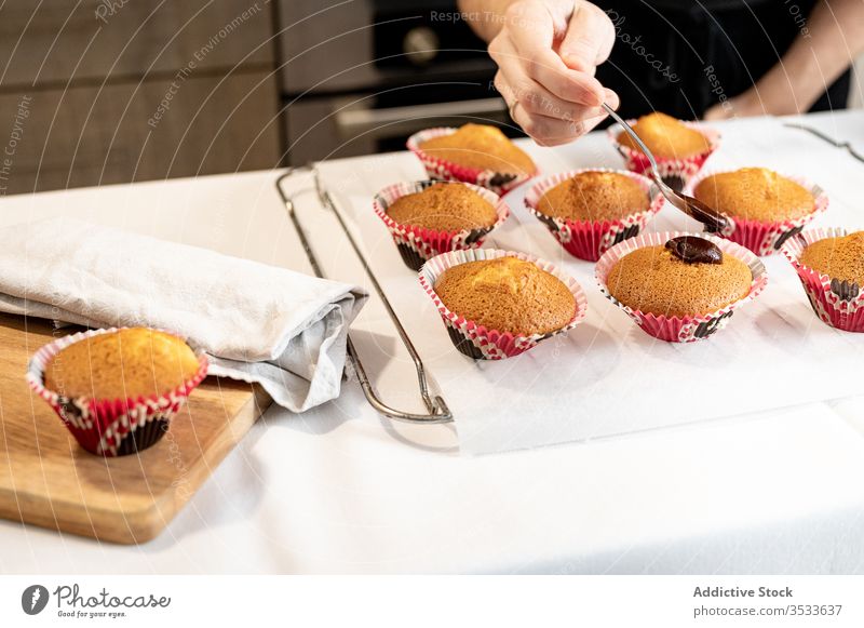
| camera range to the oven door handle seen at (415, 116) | 117.5 centimetres |
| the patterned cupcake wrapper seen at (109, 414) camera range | 52.9 centimetres |
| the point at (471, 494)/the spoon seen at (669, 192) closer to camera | the point at (471, 494) |
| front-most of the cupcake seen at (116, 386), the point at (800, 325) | the cupcake seen at (116, 386) |
